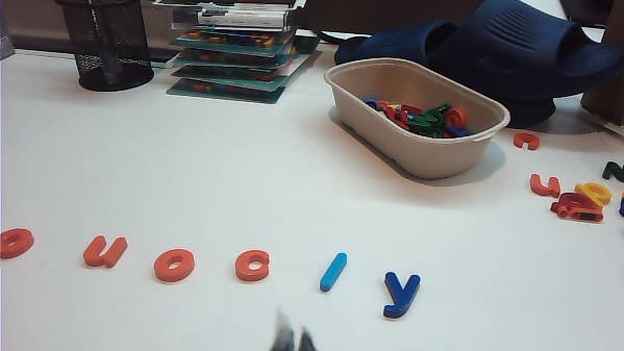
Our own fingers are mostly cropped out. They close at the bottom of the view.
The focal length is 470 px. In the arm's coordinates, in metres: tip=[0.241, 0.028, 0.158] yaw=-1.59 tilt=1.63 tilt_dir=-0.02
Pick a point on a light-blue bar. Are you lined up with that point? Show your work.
Light-blue bar: at (333, 271)
Where the gripper would land if lowered straight down: below the picture
Offset right in the picture ≈ 0.005 m
Offset up in the picture ≈ 0.169 m
Picture right, in the arm's axes = (cos(yaw), sin(yaw)) = (cos(-1.59), sin(-1.59)) = (-0.019, -1.000)
Picture up, in the arm's axes = (-sin(yaw), cos(yaw)) = (1.000, -0.019)
Move = offset right · picture right + offset up · picture up = 0.005 · (-0.019, -1.000) + 0.169 · (1.000, -0.019) = (0.169, -0.008) m
Target = tip + move = (0.241, 0.028) + (0.169, -0.008) = (0.410, 0.020) m
Distance to move = √(0.169² + (-0.008)²) = 0.169 m
Lined up (within 0.02 m)? 0.169 ≥ 0.02, so no
